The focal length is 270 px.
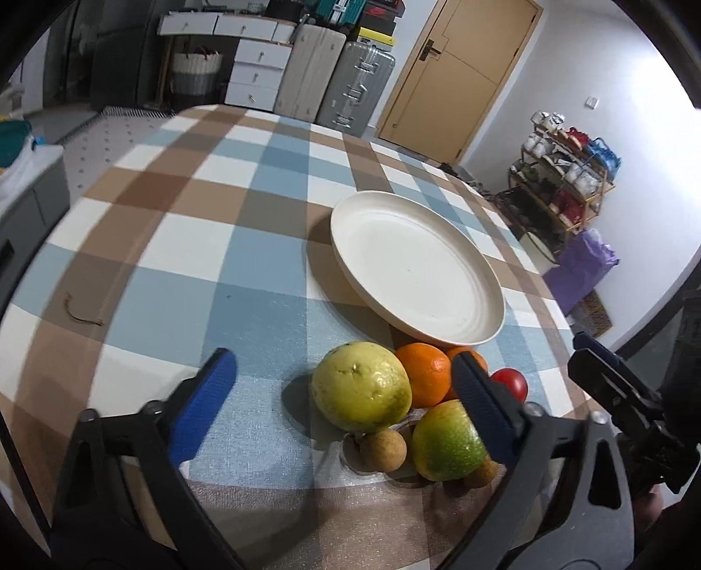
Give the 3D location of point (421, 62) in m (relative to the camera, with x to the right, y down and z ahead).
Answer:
(0.763, -2.079, 1.958)

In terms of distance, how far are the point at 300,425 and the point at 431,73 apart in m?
2.971

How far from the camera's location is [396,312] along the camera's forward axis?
248 mm

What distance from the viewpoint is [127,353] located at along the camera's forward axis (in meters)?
0.133

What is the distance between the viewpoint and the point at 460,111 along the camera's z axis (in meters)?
2.331

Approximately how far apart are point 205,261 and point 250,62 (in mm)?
2202

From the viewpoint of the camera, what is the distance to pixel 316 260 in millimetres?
263

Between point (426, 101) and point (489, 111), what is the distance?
2.511 ft

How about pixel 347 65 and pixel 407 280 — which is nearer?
pixel 407 280

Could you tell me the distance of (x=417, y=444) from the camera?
146 mm

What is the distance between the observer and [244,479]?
0.114 metres

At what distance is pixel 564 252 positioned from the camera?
1262mm

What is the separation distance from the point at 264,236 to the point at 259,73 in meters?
2.156

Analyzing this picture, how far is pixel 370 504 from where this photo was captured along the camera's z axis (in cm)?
12.8

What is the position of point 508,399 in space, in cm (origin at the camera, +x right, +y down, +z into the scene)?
(5.7, 4.2, 7.2)

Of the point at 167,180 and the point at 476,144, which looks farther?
the point at 476,144

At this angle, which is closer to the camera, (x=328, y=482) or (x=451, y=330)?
(x=328, y=482)

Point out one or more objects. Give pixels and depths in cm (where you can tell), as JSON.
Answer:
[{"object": "empty cream plate", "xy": [416, 272], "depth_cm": 30.3}, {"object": "shoe rack", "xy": [565, 175]}, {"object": "large yellow-green fruit", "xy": [361, 386], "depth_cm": 13.7}, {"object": "green fruit", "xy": [447, 443], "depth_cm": 13.1}]
